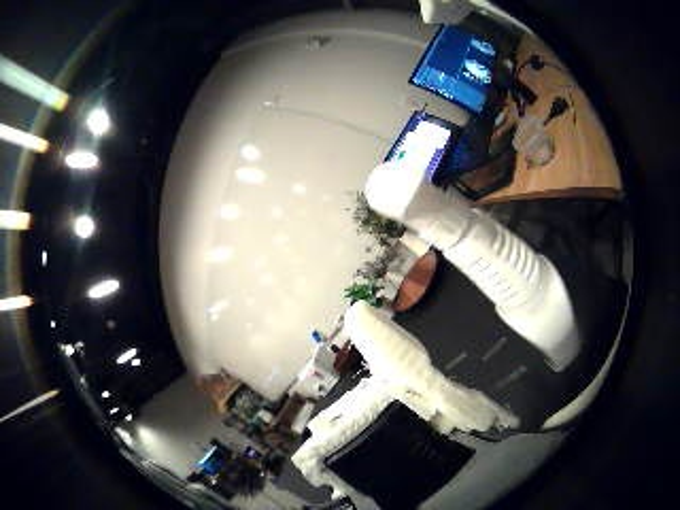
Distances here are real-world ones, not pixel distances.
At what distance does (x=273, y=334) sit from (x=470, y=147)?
164.4 centimetres

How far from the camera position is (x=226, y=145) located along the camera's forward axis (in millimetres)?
1085

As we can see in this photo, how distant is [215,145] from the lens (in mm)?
1130

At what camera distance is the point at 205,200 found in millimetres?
1267

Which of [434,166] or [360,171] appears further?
[360,171]

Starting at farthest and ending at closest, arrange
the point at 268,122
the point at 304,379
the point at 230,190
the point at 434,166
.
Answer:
1. the point at 230,190
2. the point at 268,122
3. the point at 304,379
4. the point at 434,166

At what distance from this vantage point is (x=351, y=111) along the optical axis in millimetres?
707

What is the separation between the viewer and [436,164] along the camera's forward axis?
0.534m

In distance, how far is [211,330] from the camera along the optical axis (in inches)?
62.07

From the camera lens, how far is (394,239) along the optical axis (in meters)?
0.796

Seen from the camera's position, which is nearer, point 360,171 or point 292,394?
point 360,171

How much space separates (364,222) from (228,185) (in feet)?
3.703

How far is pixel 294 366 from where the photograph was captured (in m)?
1.213

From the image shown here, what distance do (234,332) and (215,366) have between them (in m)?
1.464

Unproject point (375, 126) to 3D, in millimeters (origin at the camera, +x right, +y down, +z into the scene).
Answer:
(190, -660, 692)

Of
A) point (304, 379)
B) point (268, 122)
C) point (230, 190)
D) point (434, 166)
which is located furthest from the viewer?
point (230, 190)

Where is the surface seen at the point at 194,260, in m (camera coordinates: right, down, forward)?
(-1.698, 0.087, 1.491)

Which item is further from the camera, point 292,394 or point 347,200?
point 292,394

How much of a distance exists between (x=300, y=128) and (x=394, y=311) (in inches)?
44.00

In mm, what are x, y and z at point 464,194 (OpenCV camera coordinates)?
(498, -232, 513)

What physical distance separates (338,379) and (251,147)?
1.572 meters

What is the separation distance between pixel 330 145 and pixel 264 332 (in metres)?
1.478

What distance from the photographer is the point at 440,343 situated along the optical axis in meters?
0.295
